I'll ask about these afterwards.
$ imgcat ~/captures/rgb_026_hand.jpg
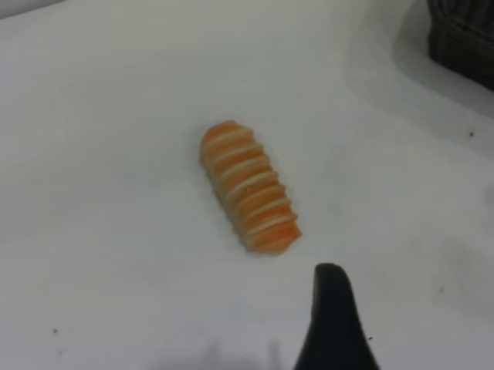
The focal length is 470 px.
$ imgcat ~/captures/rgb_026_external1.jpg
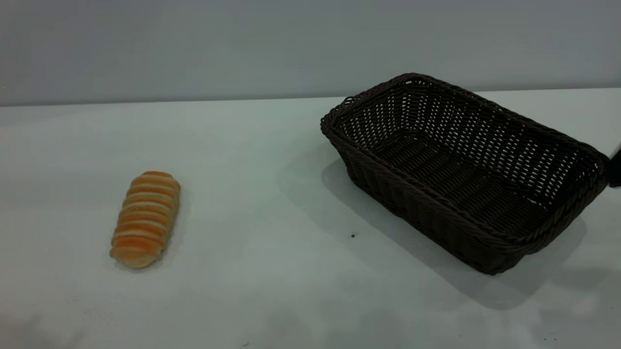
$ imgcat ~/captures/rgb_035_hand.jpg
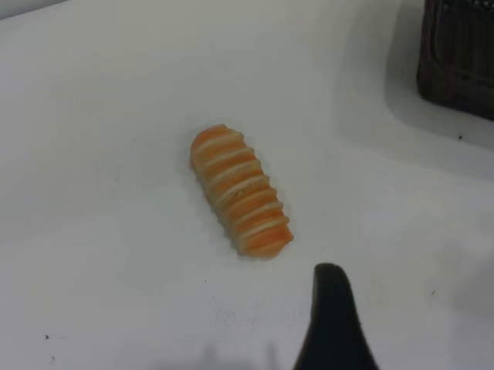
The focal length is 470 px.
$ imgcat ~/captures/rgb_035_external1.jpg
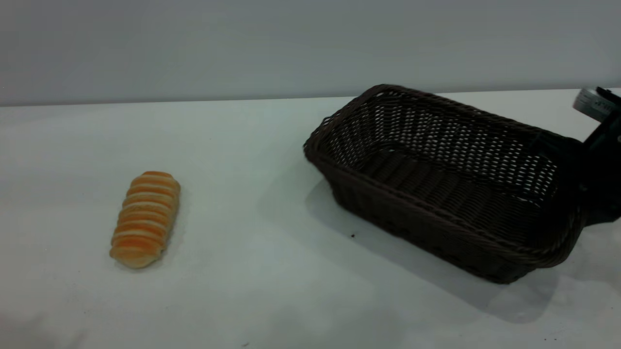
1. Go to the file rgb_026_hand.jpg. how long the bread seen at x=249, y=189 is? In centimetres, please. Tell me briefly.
close to 14.7 cm
